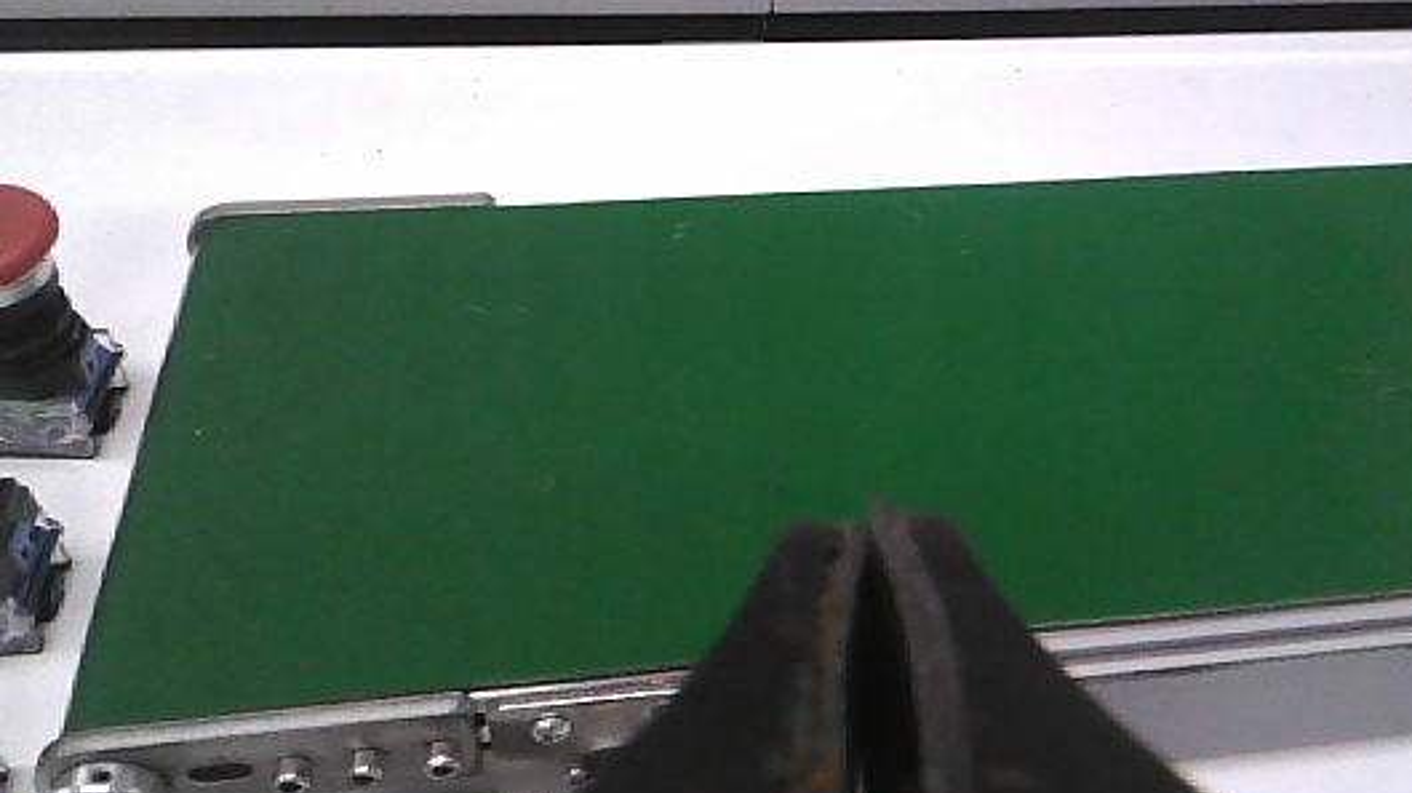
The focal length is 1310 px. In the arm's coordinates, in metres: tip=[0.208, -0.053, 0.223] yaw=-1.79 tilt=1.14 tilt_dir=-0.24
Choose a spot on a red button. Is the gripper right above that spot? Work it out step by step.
Red button: pixel (28, 214)
Spot straight below the gripper: below the picture
Offset right in the picture ≈ -0.204 m
Offset up in the picture ≈ 0.203 m
Picture right, in the arm's axes = (cos(yaw), sin(yaw)) = (cos(-1.79), sin(-1.79)) = (-0.217, -0.976)
Picture up, in the arm's axes = (-sin(yaw), cos(yaw)) = (0.976, -0.217)
Move = offset right * picture right + offset up * picture up = -0.204 * (-0.217, -0.976) + 0.203 * (0.976, -0.217) = (0.242, 0.155) m
New position = tip + move = (0.208, -0.053) + (0.242, 0.155) = (0.450, 0.102) m
Distance to move = sqrt(0.242^2 + 0.155^2) = 0.287 m
Lined up (within 0.02 m)? 0.287 >= 0.02, so no
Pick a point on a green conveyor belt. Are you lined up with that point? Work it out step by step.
Green conveyor belt: pixel (495, 444)
Spot straight below the gripper: below the picture
Offset right in the picture ≈ -0.073 m
Offset up in the picture ≈ 0.140 m
Picture right, in the arm's axes = (cos(yaw), sin(yaw)) = (cos(-1.79), sin(-1.79)) = (-0.217, -0.976)
Picture up, in the arm's axes = (-sin(yaw), cos(yaw)) = (0.976, -0.217)
Move = offset right * picture right + offset up * picture up = -0.073 * (-0.217, -0.976) + 0.140 * (0.976, -0.217) = (0.152, 0.041) m
New position = tip + move = (0.208, -0.053) + (0.152, 0.041) = (0.360, -0.012) m
Distance to move = sqrt(0.152^2 + 0.041^2) = 0.157 m
Lined up (within 0.02 m)? 0.157 >= 0.02, so no
